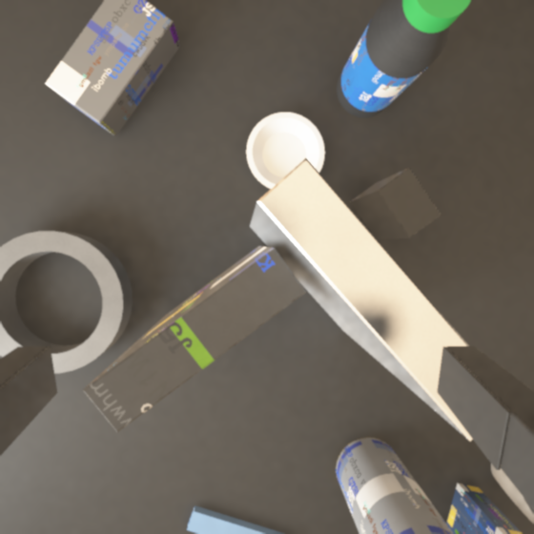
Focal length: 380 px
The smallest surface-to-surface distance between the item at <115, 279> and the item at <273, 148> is 126 mm.
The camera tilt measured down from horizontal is 85 deg.
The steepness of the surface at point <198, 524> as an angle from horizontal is 0 deg.
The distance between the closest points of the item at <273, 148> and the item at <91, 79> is 84 mm.
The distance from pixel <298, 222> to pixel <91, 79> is 220 mm.
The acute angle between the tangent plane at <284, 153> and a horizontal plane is 0 deg.
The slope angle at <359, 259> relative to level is 0 deg.
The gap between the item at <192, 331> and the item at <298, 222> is 5 mm.
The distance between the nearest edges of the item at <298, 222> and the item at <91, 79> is 125 mm.
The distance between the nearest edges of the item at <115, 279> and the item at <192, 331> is 28 mm.
